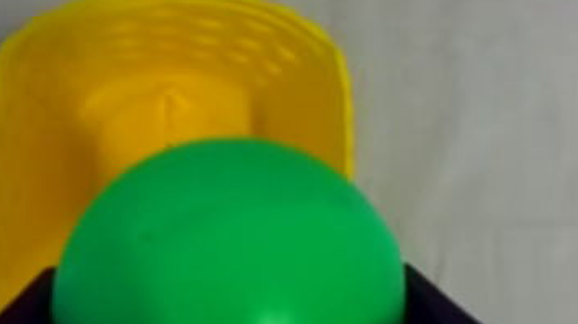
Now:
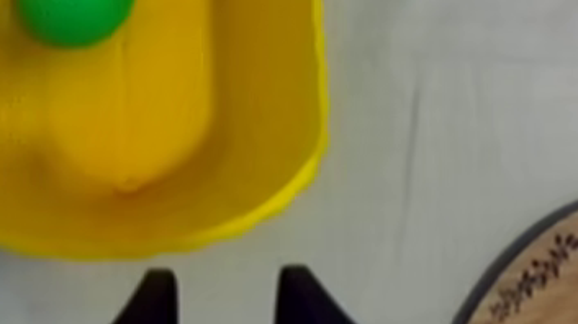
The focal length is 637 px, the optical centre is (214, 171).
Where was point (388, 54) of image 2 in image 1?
[414, 223]
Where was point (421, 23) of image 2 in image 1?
[447, 192]
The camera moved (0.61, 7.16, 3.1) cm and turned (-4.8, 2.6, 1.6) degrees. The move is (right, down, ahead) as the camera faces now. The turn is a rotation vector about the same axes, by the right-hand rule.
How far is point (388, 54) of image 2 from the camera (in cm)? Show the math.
Same point in image 1: (414, 223)
Lens distortion: too large to triangulate
Depth by eye ≈ 39.1 cm
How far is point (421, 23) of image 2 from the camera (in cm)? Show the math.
Same point in image 1: (447, 192)
Lens distortion: too large to triangulate
Depth by eye ≈ 39.2 cm
